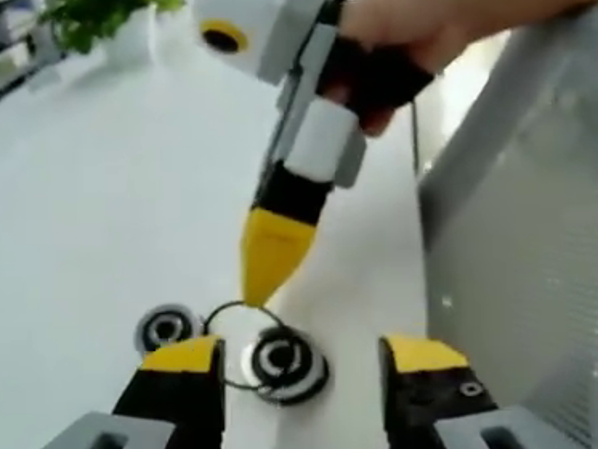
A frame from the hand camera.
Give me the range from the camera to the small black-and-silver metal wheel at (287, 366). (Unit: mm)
158 millimeters.

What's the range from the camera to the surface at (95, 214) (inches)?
11.2 inches or so.

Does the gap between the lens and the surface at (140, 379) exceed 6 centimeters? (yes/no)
Yes.

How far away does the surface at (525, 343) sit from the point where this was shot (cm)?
Depth: 15.7 centimeters.

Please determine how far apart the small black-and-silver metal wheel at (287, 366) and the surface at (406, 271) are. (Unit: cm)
Just about 10.2 centimeters.

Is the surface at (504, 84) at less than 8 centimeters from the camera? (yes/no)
No.

